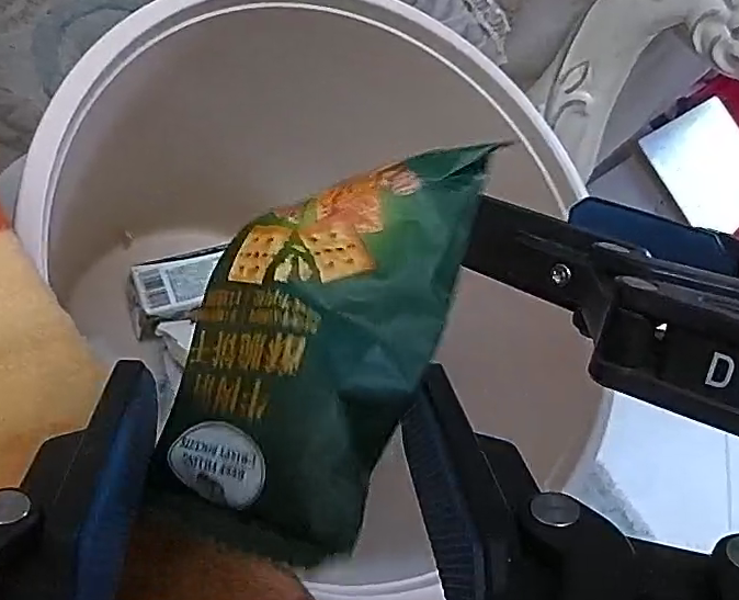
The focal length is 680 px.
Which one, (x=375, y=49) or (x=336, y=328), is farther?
(x=375, y=49)

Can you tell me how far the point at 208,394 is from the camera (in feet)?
0.34

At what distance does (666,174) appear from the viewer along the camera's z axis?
2.564 ft

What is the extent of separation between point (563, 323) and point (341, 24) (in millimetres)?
181

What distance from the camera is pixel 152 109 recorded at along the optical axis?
28.6 centimetres

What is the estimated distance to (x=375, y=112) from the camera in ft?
1.16

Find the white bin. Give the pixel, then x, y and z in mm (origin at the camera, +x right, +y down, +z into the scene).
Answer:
[68,162], at (-103, -46, 212)

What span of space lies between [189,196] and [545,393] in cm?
25.8

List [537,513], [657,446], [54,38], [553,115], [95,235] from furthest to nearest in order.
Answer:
[657,446] > [54,38] > [553,115] > [95,235] > [537,513]

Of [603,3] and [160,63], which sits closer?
[160,63]

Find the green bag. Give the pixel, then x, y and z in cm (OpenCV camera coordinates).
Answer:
(326, 349), at (-0.6, 0.7, 10.1)

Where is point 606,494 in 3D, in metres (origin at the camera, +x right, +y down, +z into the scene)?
(0.294, 0.241, 0.772)

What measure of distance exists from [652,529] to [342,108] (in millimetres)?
697

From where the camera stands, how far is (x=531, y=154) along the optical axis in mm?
331

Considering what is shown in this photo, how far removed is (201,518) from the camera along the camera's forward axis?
10.1 cm

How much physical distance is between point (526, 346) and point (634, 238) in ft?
0.48

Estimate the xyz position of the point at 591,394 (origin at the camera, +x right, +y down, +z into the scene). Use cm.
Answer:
(10.3, 4.5, 30.1)

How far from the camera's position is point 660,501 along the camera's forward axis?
80.2 cm

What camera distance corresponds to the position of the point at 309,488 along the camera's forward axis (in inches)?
3.84
